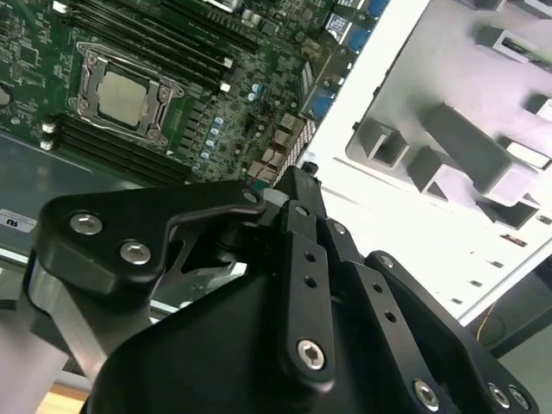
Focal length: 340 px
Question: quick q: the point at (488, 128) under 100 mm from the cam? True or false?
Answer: False

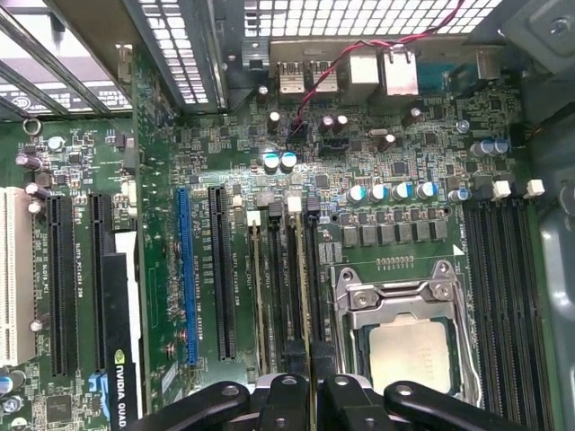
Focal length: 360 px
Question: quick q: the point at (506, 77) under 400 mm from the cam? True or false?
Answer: True

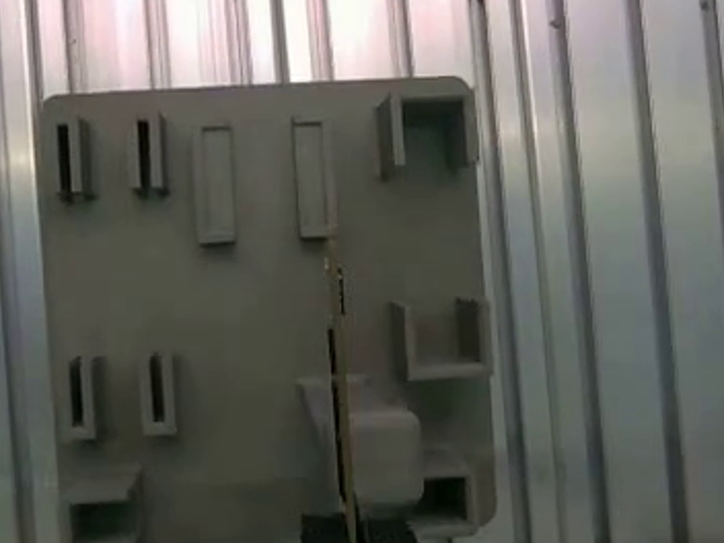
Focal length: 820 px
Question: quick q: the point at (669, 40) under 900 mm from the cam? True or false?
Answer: True

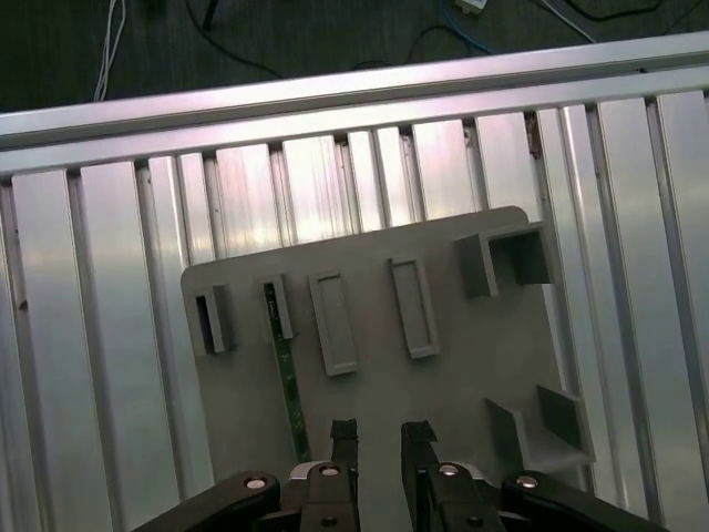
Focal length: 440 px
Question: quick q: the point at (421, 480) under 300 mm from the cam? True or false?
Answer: True

